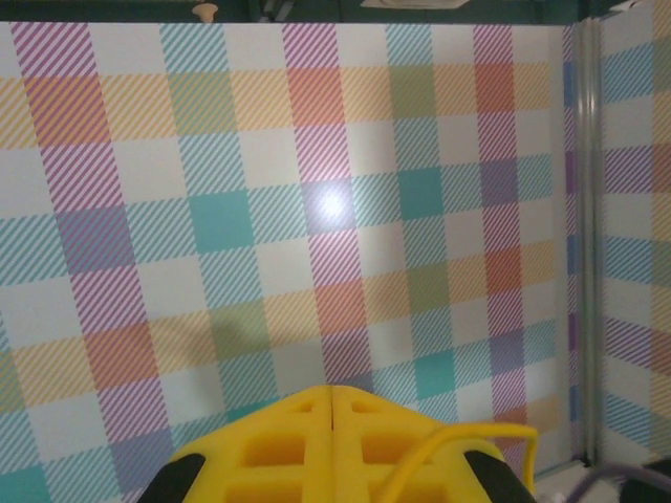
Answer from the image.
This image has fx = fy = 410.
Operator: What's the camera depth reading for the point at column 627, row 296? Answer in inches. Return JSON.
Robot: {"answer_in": 32.4}
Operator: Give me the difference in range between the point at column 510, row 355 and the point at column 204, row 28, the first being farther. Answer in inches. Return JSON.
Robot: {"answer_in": 10.5}
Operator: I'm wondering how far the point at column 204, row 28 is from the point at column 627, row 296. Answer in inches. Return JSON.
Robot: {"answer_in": 36.0}
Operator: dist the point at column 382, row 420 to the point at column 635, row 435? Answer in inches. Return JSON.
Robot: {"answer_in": 42.0}
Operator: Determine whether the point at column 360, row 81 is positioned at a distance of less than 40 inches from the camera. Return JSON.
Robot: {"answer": true}
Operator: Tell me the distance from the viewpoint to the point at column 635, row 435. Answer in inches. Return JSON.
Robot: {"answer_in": 33.7}
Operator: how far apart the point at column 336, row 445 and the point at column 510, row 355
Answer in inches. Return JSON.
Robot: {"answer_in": 35.2}
